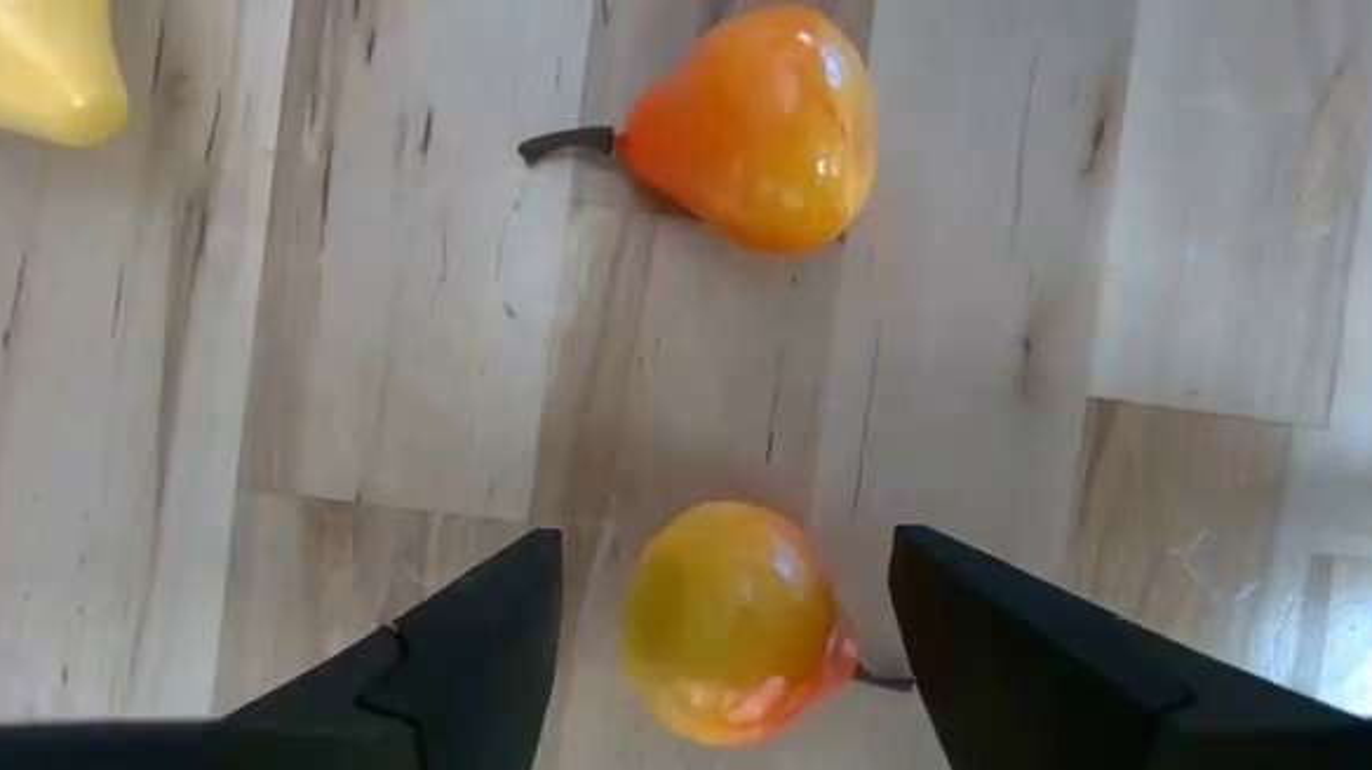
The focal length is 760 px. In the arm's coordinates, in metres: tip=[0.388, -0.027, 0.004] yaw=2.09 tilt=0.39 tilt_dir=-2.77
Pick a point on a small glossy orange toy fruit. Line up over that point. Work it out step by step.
Small glossy orange toy fruit: pixel (729, 620)
Going straight down, the gripper lands at: (742, 549)
Error right in the picture ≈ -0.004 m
Error up in the picture ≈ -0.007 m
Picture right, in the arm's axes = (cos(yaw), sin(yaw)) = (cos(2.09), sin(2.09)) = (-0.496, 0.868)
Picture up, in the arm's axes = (-sin(yaw), cos(yaw)) = (-0.868, -0.496)
Move = error right × picture right + error up × picture up = -0.004 × (-0.496, 0.868) + (-0.007) × (-0.868, -0.496) = (0.008, 0.000) m
Target = tip + move = (0.388, -0.027) + (0.008, 0.000) = (0.396, -0.027) m
Length of the move = √(0.008² + 0.000²) = 0.008 m
Lined up before moving (within 0.02 m)? 0.008 < 0.02, so yes
